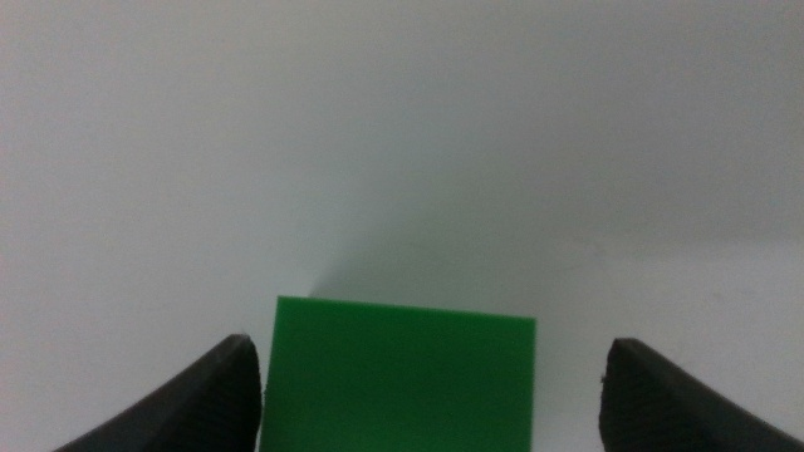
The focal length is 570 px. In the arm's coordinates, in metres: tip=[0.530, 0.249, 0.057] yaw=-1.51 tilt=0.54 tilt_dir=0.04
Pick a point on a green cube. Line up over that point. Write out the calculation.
Green cube: pixel (402, 378)
Where the gripper would land: (433, 376)
Gap right in the picture ≈ -0.006 m
Gap up in the picture ≈ 0.000 m
Picture right, in the arm's axes = (cos(yaw), sin(yaw)) = (cos(-1.51), sin(-1.51)) = (0.061, -0.998)
Picture up, in the arm's axes = (-sin(yaw), cos(yaw)) = (0.998, 0.061)
Move = gap right * picture right + gap up * picture up = -0.006 * (0.061, -0.998) + 0.000 * (0.998, 0.061) = (0.000, 0.006) m
New position = tip + move = (0.530, 0.249) + (0.000, 0.006) = (0.530, 0.255) m
Length of the move = sqrt(0.000^2 + 0.006^2) = 0.006 m
Lined up to begin with (within 0.02 m)? 0.006 < 0.02, so yes
